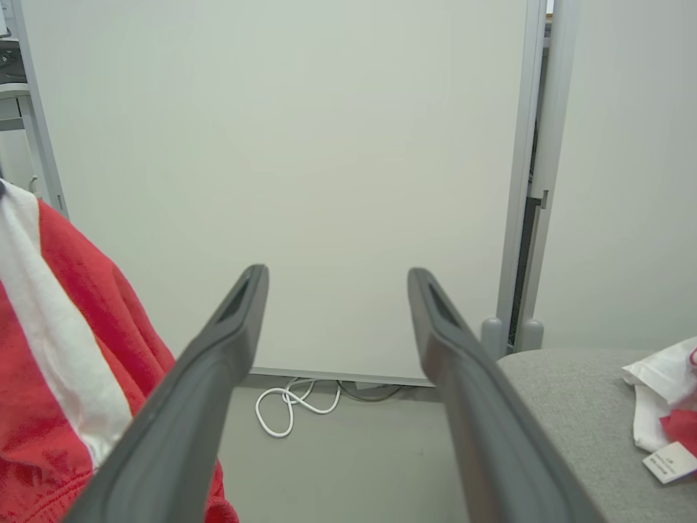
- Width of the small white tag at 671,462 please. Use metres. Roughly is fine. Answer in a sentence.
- My estimate is 0.03 meters.
